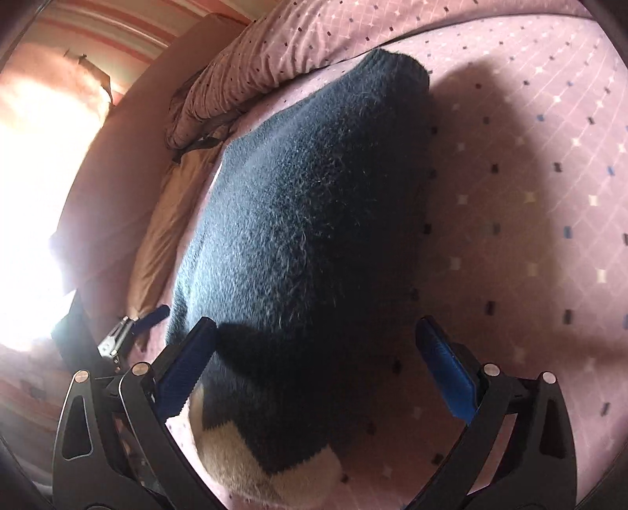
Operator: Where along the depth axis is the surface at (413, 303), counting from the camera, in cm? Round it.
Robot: Close to 15 cm.
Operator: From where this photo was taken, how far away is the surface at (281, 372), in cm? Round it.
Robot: Looks like 9 cm.
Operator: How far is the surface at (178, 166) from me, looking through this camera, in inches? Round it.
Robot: About 32 in from the camera.
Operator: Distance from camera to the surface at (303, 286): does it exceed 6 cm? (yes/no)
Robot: Yes
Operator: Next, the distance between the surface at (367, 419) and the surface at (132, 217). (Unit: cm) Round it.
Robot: About 105 cm.
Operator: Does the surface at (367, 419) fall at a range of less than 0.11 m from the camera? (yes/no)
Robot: No
